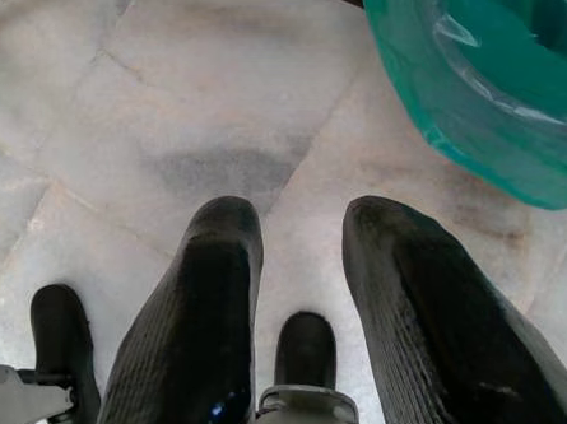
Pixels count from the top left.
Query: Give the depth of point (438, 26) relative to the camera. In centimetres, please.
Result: 38.2 cm, roughly.
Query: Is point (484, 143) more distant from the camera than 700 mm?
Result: no
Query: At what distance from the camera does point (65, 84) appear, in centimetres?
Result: Roughly 68.7 cm.
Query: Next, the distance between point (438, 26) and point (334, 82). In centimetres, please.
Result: Straight line: 29.8 cm.
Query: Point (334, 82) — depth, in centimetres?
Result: 67.4 cm from the camera.
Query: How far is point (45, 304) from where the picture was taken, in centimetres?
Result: That's 63.9 cm.
